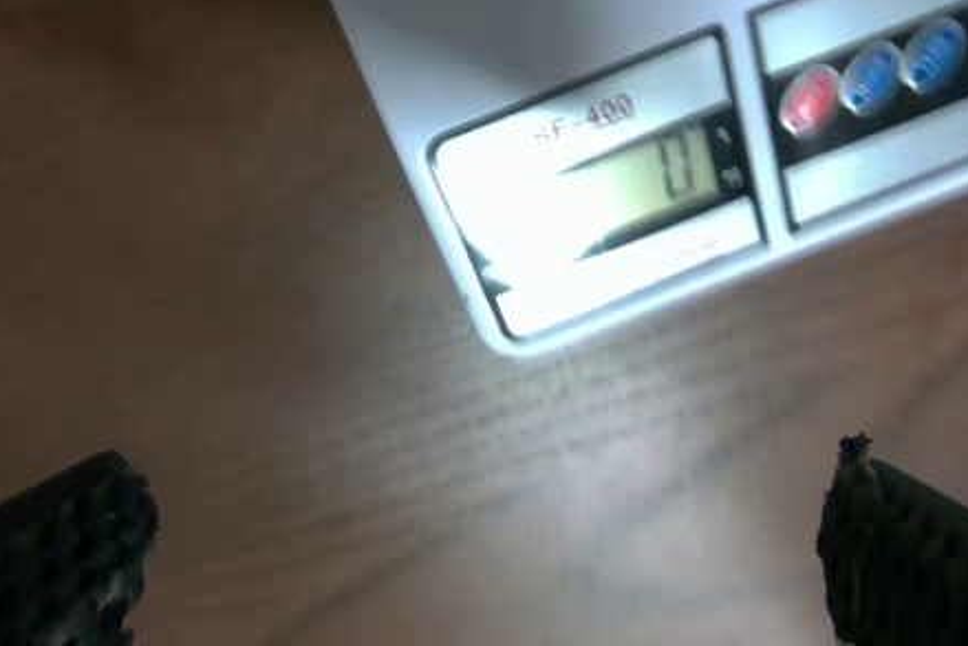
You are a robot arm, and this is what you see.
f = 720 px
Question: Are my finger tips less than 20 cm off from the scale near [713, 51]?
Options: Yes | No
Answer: Yes

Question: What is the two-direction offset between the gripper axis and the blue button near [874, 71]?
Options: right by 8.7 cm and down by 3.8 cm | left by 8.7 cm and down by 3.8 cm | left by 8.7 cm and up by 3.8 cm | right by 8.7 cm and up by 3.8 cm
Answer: right by 8.7 cm and up by 3.8 cm

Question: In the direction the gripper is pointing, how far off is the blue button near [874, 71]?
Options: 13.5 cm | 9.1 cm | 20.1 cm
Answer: 9.1 cm

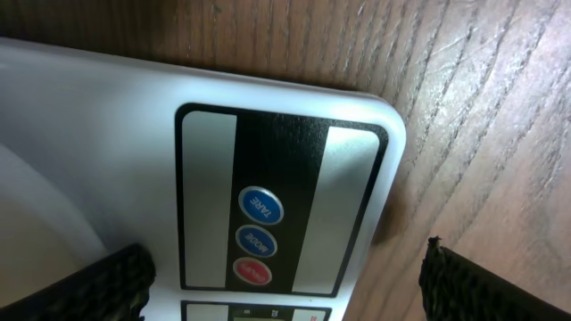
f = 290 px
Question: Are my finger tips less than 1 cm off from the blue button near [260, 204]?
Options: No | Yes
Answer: No

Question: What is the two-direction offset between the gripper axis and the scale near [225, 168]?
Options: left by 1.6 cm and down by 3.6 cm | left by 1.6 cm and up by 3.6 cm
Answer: left by 1.6 cm and up by 3.6 cm

